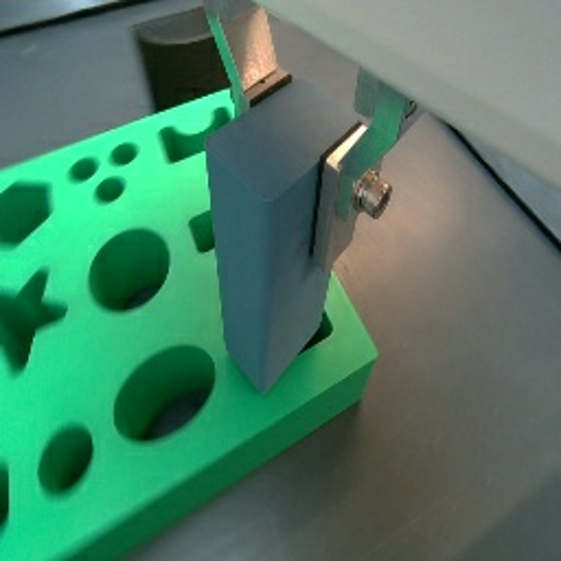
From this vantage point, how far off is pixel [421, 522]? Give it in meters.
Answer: 0.200 m.
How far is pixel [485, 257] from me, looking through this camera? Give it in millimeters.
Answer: 285 mm.
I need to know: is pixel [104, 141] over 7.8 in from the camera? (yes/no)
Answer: Yes.
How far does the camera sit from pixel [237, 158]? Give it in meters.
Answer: 0.109 m.
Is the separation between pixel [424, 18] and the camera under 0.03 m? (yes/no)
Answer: No.
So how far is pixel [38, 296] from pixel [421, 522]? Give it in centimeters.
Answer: 26.5 cm.
